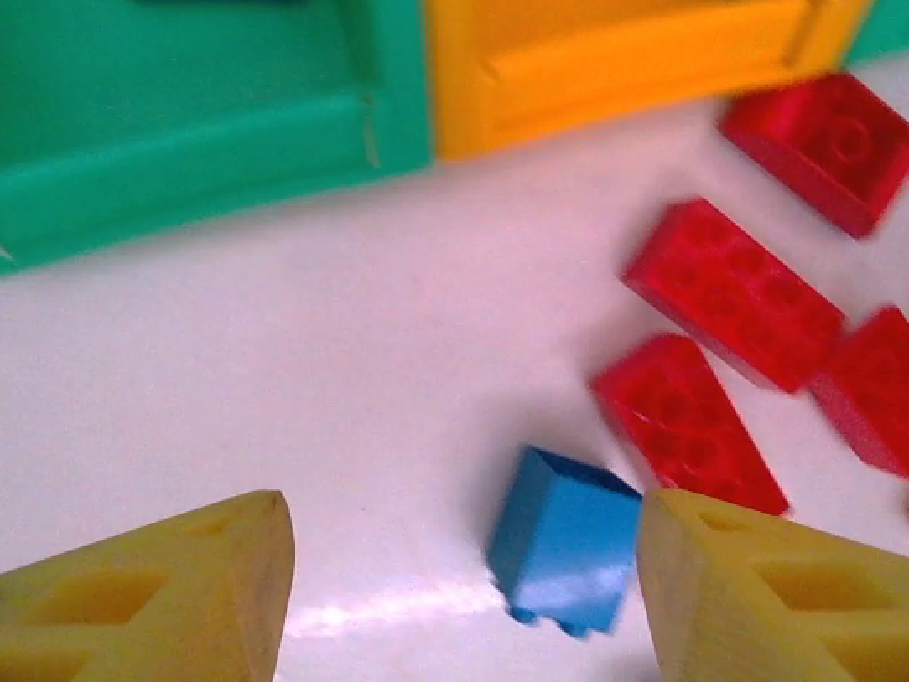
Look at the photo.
### Is the blue brick at 566,537 to the gripper's left or to its right? Tell me briefly.
Right, I think.

### Would the gripper still be short of the orange bin at 621,46 after advancing 0.22m in the direction it points? (Y/N)
N

### How much more forward travel do the fingers need to be level with the green bin at 170,171 (m)? Tell me briefly.
Approximately 0.078m.

### The gripper must shift which way to line up with the green bin at 170,171, left or right? Tell me briefly.
Left for the green bin at 170,171.

### Robot self-check: advance 0.05m in gripper direction; still short of the blue brick at 566,537? (Y/N)
Y

